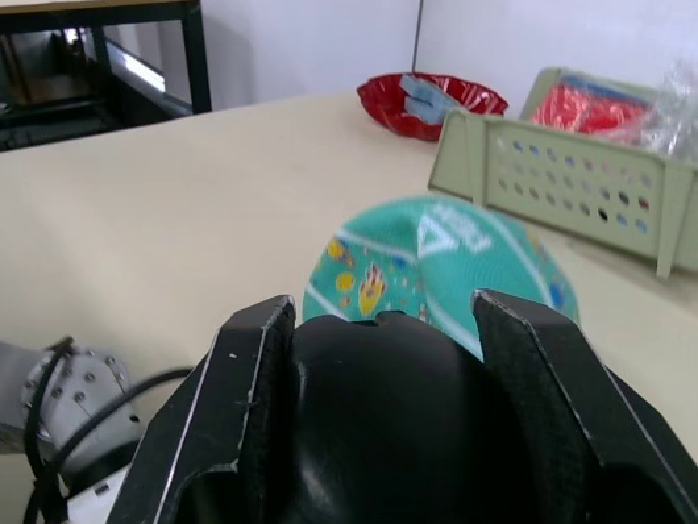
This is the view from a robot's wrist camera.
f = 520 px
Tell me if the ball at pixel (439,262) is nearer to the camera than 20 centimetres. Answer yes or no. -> No.
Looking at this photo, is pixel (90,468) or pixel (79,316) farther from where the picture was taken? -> Pixel (79,316).
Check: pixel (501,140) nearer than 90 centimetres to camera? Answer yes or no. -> Yes.
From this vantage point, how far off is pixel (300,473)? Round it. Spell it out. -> Six centimetres.
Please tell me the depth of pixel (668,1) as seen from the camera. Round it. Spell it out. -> Sixty-eight centimetres.
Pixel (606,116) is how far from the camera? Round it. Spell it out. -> Sixty-three centimetres.
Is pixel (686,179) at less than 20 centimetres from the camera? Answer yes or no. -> No.
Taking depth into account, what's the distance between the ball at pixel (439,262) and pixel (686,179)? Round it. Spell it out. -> Thirty-one centimetres.
